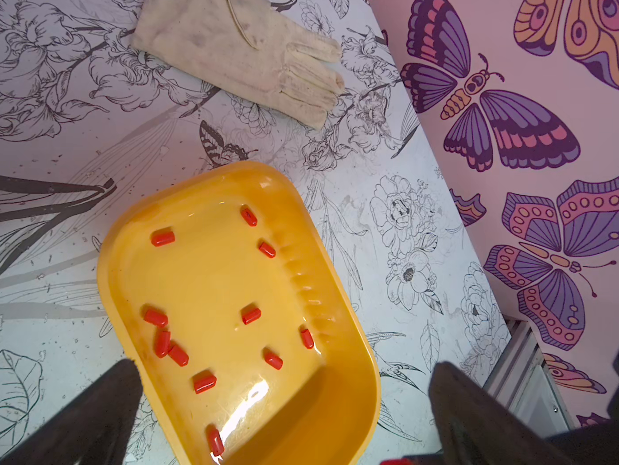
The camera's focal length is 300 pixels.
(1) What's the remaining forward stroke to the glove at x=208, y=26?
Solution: In the pointing direction, the distance still to close between the jaws and the glove at x=208, y=26 is 0.316 m.
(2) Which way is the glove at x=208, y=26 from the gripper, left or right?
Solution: Measured against the claw, the glove at x=208, y=26 lies left.
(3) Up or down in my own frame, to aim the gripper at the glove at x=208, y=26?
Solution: In gripper coordinates, the vertical direction toward the glove at x=208, y=26 is up.
